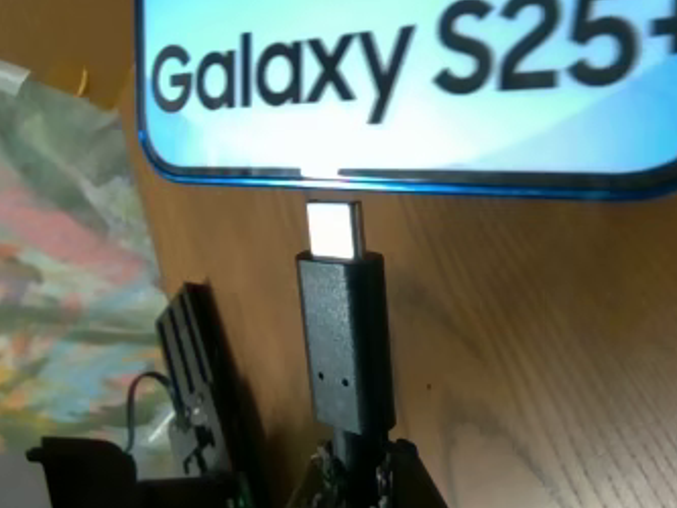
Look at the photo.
So how far is pixel [283, 407] from the charger seen at [340, 338]? -> In the real scene, pixel [283, 407] and the charger seen at [340, 338] are separated by 16.2 inches, point to point.
Give me the direct distance from pixel [277, 145] to pixel [59, 131]. -> The distance separating pixel [277, 145] and pixel [59, 131] is roughly 34.4 inches.
depth from camera for the charger seen at [340, 338] -> The image puts the charger seen at [340, 338] at a depth of 3.5 inches.
Please give distance of pixel [293, 84] from pixel [51, 194]. -> The distance from pixel [293, 84] to pixel [51, 194] is 37.2 inches.
What's the distance between pixel [68, 336] and pixel [68, 265]? -> Taking depth into account, pixel [68, 336] and pixel [68, 265] are 7.4 inches apart.
I'd like the distance from the camera to pixel [283, 407]. -> The distance from the camera to pixel [283, 407] is 19.1 inches.
Which is farther from the spot the photo was taken from, pixel [59, 131] or pixel [68, 265]? -> Ranking pixel [59, 131] and pixel [68, 265] by depth, the farther comes out as pixel [68, 265].
